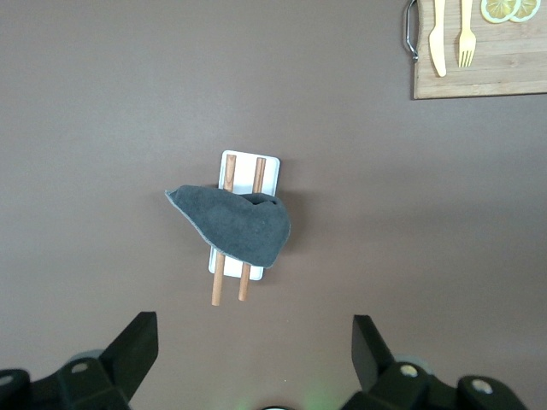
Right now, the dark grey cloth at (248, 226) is 0.300 meters from the gripper tips.
